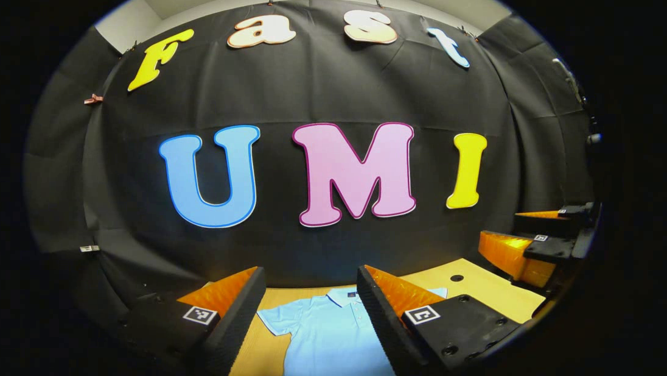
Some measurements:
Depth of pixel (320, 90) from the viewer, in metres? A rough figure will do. 0.49 metres
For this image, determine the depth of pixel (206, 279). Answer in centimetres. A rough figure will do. 55 centimetres
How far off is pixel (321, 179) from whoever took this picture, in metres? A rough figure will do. 0.50 metres
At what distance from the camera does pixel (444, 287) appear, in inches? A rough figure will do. 20 inches
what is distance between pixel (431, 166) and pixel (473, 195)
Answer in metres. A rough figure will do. 0.24 metres
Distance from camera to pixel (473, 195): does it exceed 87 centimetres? No
